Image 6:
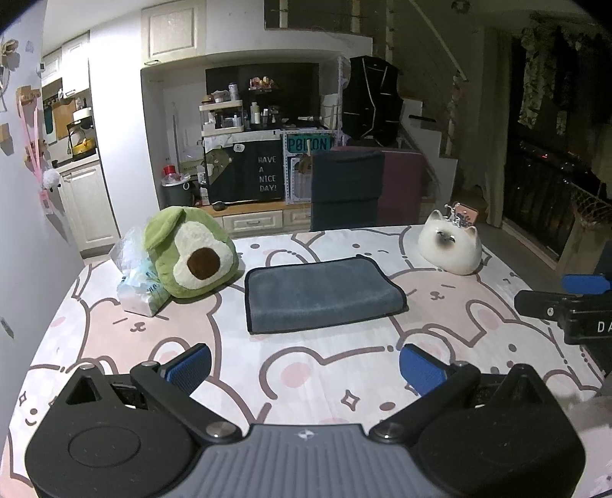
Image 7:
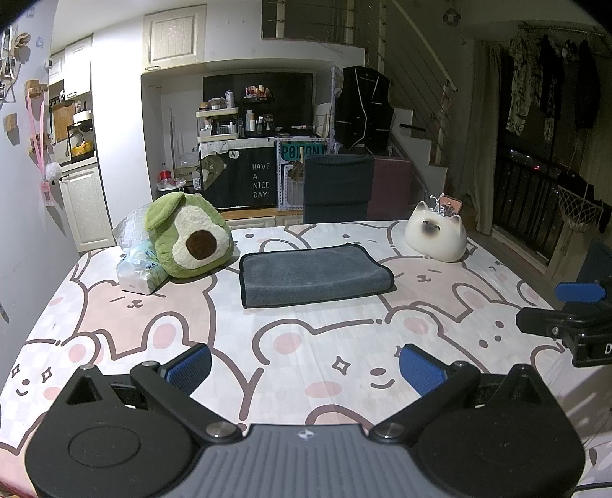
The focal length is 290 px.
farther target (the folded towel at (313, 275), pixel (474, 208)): Pixel (474, 208).
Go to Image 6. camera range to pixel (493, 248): 220.2 centimeters.
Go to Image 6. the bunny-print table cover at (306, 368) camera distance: 43.2 centimeters.
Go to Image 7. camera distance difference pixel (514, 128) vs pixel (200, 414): 145.2 centimeters.
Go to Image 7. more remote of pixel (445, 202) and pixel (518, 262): Pixel (518, 262).
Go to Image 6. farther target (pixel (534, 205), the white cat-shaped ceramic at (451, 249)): Pixel (534, 205).
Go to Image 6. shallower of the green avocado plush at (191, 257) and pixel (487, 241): The green avocado plush at (191, 257).
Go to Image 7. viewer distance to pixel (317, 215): 146.6 centimeters.
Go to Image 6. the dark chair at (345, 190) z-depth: 136.7 centimeters.
